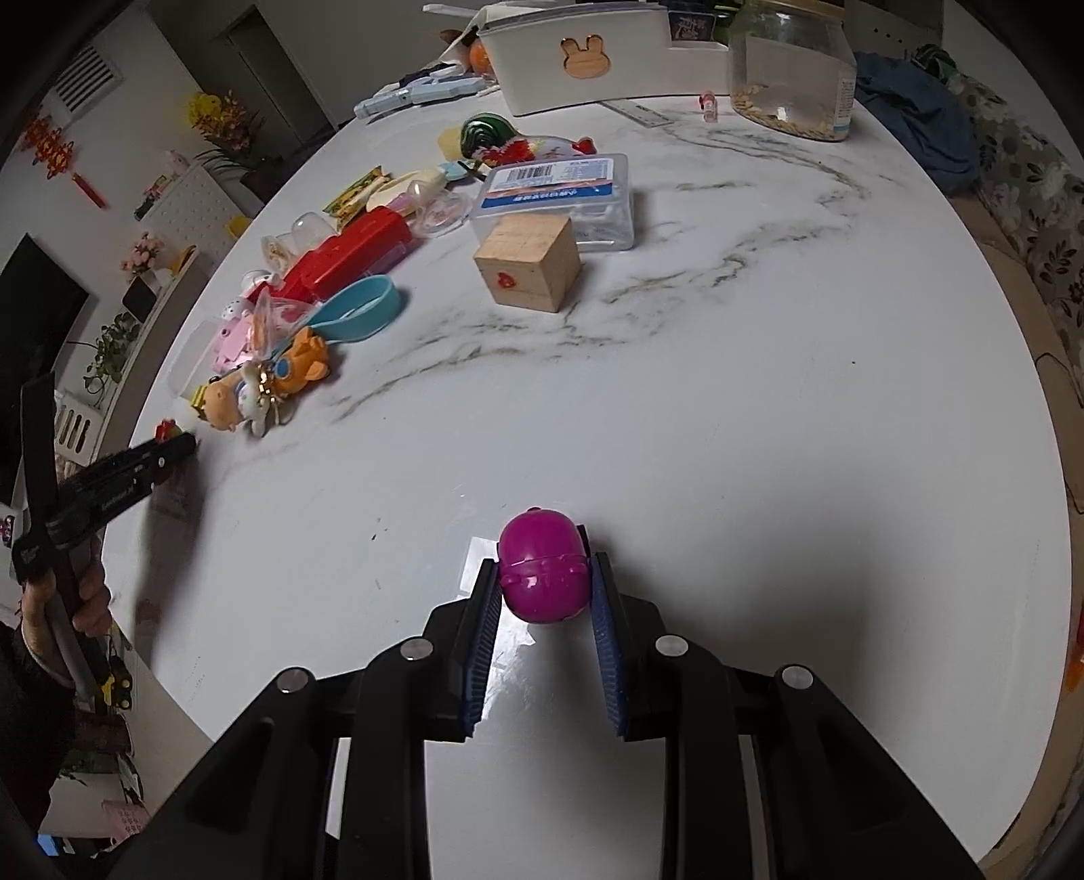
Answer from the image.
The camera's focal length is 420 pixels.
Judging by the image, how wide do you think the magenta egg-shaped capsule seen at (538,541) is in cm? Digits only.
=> 2.4
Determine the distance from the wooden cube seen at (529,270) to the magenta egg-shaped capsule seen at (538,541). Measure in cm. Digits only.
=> 12.0
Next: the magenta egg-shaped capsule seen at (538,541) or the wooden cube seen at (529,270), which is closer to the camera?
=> magenta egg-shaped capsule
